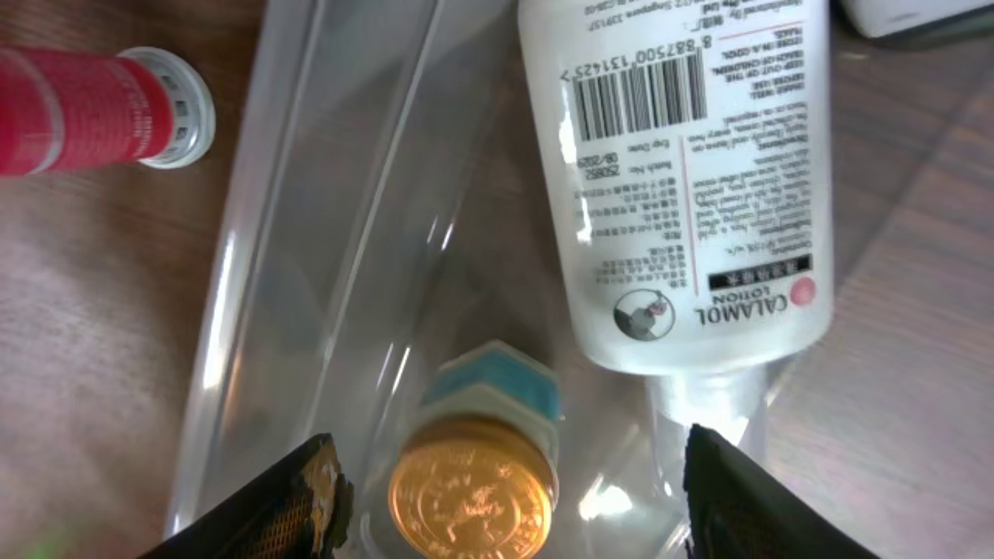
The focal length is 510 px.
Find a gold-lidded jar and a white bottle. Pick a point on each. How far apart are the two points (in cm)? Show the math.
Gold-lidded jar: at (474, 475), depth ≈ 11.5 cm
White bottle: at (677, 84), depth ≈ 10.2 cm
Offset across the image ≈ 9.4 cm
Depth offset = 11.5 - 10.2 = 1.3 cm
Distance = sqrt(offset across the image^2 + depth offset^2) = sqrt(9.4^2 + 1.3^2) = 9.5 cm
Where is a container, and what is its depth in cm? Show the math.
Location: (95, 109)
Opposite edges: (107, 56), (107, 163)
Span in the image = 163 - 56 = 107 px
Physical span ≈ 2.7 cm
Depth = focal length * physical span / span in the image = 510 * 2.7 / 107 = 12.9 cm
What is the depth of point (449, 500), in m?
0.116
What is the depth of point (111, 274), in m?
0.178
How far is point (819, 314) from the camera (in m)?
0.115
